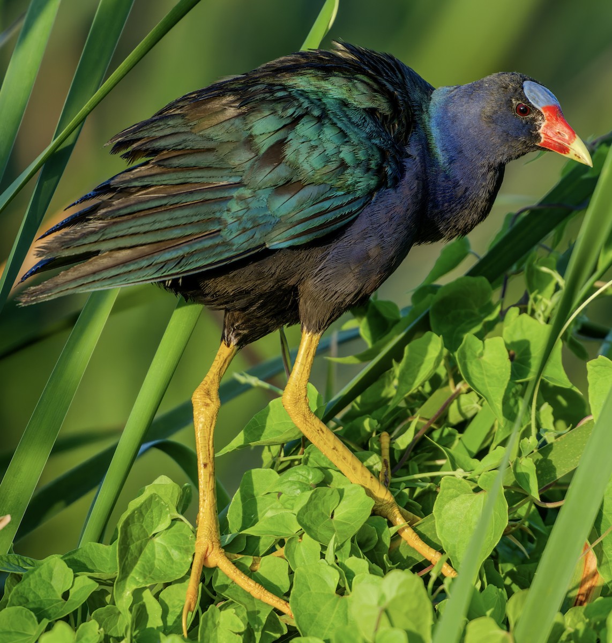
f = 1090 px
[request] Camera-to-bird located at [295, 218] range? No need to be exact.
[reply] ~18 in
